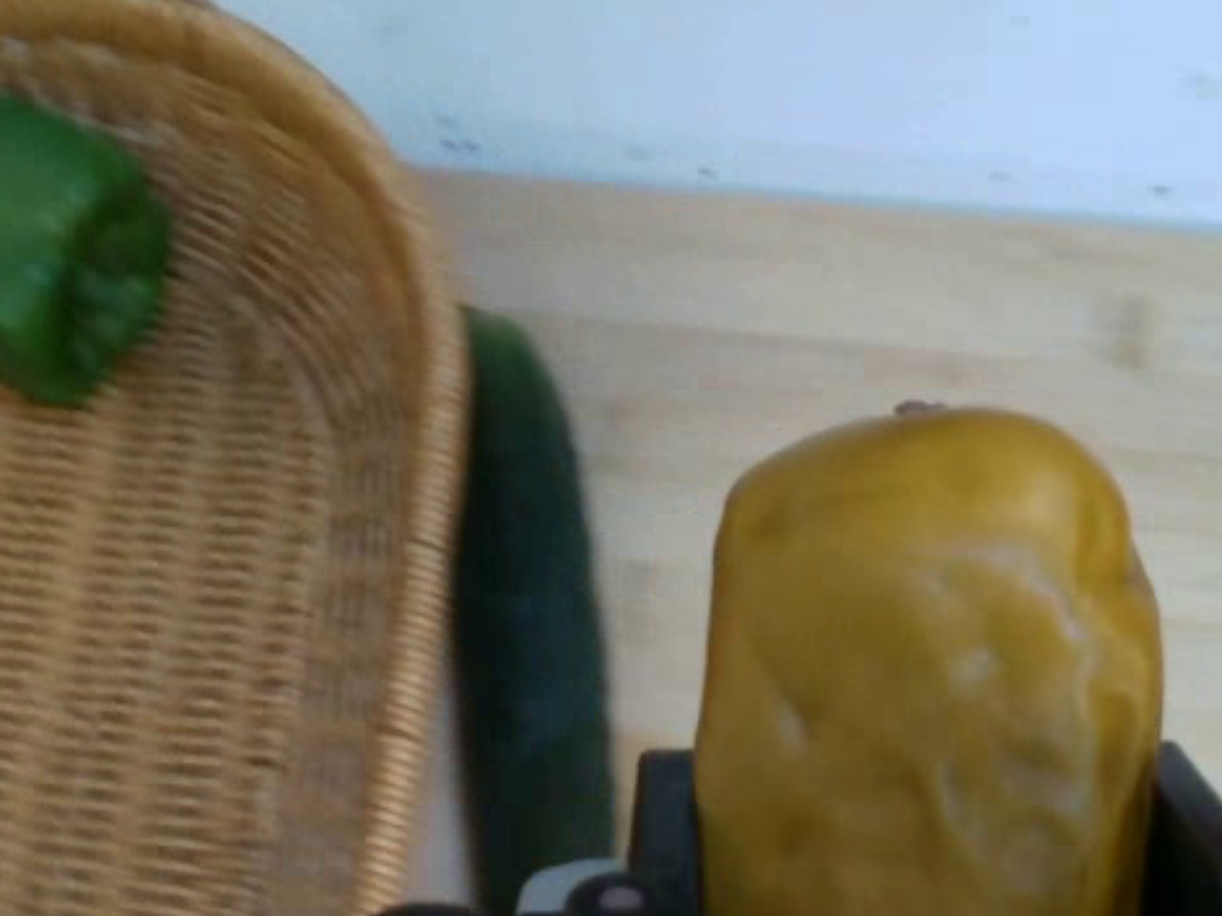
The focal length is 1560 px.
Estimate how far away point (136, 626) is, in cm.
42.5
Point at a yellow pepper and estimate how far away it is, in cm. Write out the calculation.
Position in the image: (927, 725)
Edges: (696, 742), (1158, 742)
Apparent size = 1158 - 696 = 462 px
Real size ≈ 4.7 cm
Distance from the camera = focal length * real size / apparent size = 1560 * 4.7 / 462 = 15.9 cm
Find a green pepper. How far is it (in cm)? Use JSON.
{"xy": [1, 242], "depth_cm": 39.3}
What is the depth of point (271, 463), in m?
0.437
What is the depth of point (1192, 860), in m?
0.151
